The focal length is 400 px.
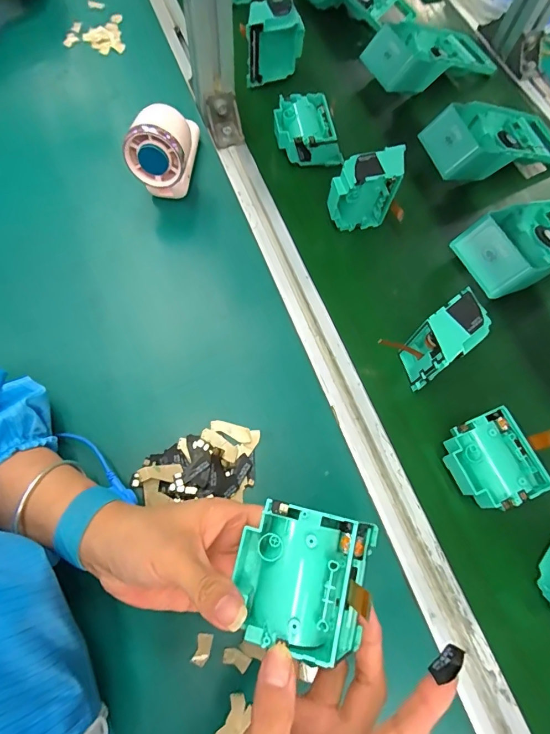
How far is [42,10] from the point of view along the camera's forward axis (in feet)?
1.854

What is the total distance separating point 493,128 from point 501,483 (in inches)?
17.47

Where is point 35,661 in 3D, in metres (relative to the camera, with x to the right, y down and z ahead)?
(-0.120, 0.147, 0.200)

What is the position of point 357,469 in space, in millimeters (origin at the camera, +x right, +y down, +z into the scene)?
(72, 90, 350)

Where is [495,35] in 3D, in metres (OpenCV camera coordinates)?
(0.321, -0.482, 0.581)

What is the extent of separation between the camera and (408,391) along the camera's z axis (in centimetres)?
39.3

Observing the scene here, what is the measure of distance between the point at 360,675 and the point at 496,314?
1.168ft

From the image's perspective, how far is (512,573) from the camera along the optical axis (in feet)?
1.116

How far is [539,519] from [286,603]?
0.868 feet

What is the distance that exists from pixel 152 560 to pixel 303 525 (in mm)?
88

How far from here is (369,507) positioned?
13.34 inches

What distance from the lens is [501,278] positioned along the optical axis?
0.401 metres

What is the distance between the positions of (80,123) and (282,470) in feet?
1.598

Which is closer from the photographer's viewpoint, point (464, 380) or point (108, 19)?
point (464, 380)

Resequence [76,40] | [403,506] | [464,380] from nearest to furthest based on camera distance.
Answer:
[403,506], [464,380], [76,40]

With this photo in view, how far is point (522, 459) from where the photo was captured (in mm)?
333

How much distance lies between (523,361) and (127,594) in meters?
0.405

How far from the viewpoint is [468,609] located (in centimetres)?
31.9

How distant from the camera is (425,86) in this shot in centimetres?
52.9

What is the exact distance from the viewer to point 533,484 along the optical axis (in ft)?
1.060

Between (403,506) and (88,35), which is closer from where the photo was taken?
(403,506)

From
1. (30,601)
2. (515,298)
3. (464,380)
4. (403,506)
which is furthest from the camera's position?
(515,298)

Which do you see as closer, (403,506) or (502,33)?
(403,506)
